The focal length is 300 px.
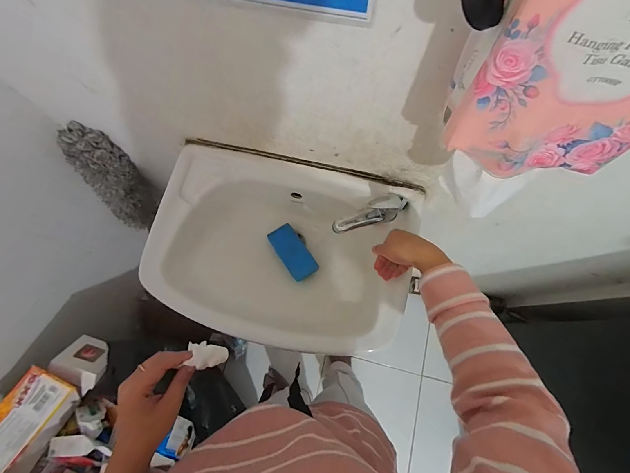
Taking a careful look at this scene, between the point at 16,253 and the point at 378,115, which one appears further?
the point at 16,253

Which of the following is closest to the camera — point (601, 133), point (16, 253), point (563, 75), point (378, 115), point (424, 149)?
point (563, 75)

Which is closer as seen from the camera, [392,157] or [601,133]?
[601,133]

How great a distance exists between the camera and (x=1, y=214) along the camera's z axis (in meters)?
0.725

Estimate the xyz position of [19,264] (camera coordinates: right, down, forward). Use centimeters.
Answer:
(-83.7, 8.0, 84.1)

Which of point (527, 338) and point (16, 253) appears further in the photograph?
point (527, 338)

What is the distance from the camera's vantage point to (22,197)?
748 mm

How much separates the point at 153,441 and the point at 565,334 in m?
1.091

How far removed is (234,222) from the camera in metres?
0.642

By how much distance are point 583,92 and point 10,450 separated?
1034 mm

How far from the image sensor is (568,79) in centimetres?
20.7

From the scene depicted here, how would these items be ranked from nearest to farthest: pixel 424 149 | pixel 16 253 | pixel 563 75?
pixel 563 75 < pixel 424 149 < pixel 16 253

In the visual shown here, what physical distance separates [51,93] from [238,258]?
0.552 m

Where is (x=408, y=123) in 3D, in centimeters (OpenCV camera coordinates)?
(13.2, -15.9, 41.9)

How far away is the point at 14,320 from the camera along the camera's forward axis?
0.905 metres

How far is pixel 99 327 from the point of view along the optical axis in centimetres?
100.0

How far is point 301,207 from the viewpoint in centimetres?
65.1

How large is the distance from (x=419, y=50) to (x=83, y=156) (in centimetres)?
73.6

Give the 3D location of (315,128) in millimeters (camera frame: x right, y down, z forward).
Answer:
(0, -174, 480)

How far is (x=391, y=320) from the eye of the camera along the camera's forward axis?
0.531m

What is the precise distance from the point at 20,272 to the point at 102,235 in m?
0.233

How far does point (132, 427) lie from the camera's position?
324 millimetres

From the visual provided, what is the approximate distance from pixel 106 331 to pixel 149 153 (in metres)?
0.685
